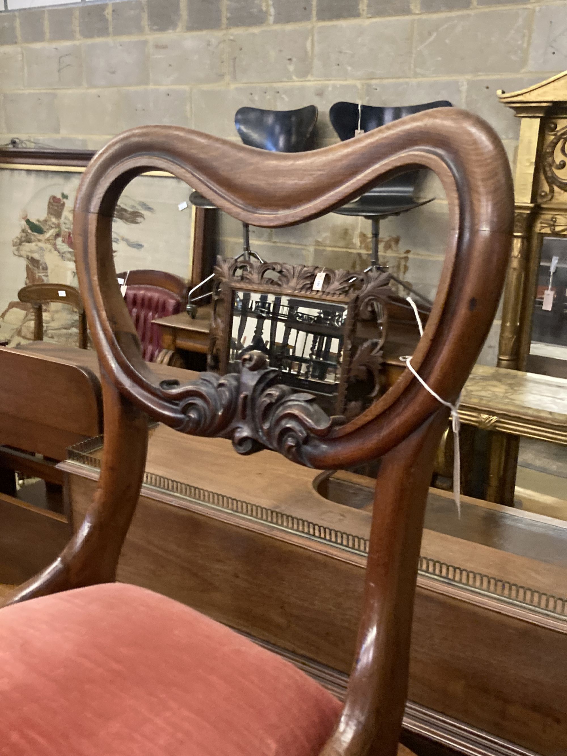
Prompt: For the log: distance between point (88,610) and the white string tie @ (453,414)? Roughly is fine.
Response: Roughly 39 cm

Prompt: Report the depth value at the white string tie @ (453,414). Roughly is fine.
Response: Roughly 87 cm

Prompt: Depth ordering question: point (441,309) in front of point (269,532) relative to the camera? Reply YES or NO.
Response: YES

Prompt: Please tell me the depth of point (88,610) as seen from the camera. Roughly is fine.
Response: Roughly 96 cm

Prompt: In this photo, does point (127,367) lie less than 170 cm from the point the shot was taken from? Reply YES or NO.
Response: YES

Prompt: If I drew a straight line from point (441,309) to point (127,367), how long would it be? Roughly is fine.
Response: Roughly 32 cm

